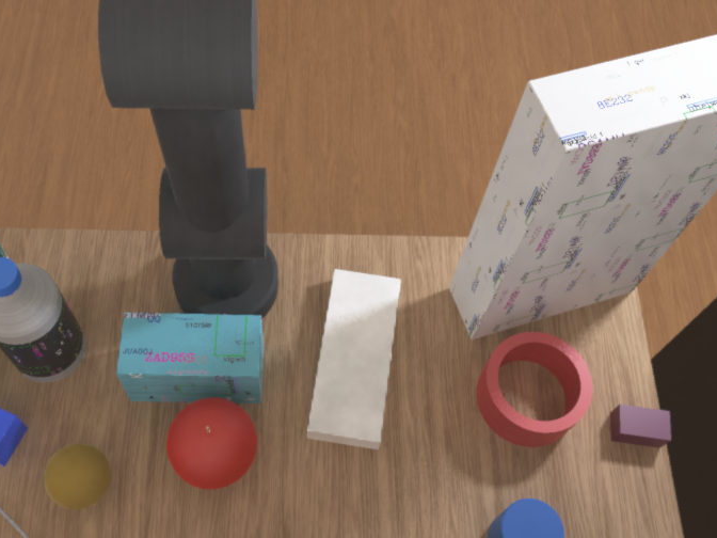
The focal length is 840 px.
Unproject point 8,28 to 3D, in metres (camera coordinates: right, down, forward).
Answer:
(-0.872, -0.599, 2.046)

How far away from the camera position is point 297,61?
205.9cm

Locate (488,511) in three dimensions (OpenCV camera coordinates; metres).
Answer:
(0.117, 0.220, 0.764)

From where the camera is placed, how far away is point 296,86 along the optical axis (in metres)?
2.02

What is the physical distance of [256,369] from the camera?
0.73 meters

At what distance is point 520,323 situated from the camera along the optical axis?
2.777 ft

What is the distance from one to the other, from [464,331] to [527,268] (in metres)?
0.15

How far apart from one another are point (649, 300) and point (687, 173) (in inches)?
48.64

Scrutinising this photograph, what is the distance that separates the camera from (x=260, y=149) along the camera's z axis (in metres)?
1.93

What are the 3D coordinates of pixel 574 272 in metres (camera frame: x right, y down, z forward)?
(0.195, 0.003, 0.766)

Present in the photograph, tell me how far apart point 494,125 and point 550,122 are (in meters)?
1.48

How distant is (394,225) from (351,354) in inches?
42.74

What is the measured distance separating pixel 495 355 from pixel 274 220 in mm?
1127

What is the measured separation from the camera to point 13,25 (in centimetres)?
205.2

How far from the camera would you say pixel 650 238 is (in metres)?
0.75

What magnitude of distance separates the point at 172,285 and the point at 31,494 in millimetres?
237

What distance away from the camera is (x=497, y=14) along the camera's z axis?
217.4cm

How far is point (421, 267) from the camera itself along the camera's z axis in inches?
34.39
